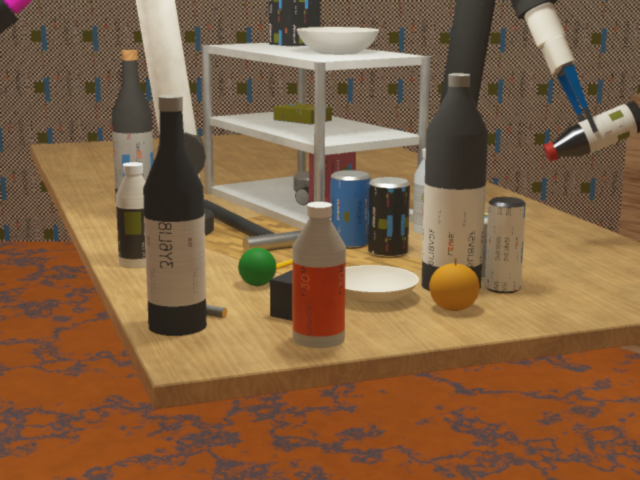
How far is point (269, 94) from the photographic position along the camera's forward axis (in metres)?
4.502

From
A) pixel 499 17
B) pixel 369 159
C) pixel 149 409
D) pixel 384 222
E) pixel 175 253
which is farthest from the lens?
pixel 499 17

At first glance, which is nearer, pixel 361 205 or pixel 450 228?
pixel 450 228

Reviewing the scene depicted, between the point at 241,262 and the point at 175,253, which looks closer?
the point at 175,253

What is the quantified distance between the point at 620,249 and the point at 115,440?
1515mm

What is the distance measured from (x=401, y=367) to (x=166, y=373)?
0.939 ft

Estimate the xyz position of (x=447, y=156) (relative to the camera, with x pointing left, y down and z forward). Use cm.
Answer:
(-17.8, -11.7, 144.9)

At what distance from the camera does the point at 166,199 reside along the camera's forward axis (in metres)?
1.280

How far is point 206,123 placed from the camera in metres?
2.100

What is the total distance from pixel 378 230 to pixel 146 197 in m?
0.489

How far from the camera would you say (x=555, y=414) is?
2893 mm

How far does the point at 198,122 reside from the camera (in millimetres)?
4527

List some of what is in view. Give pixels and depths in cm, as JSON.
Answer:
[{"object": "can", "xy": [350, 207], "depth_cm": 171.2}]

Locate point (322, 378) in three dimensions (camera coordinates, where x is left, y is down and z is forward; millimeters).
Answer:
(-3, 165, 1240)

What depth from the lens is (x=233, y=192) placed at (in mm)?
2087

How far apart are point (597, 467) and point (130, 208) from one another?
152.9 cm

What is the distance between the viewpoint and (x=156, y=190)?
128.2cm

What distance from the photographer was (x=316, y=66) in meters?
1.730
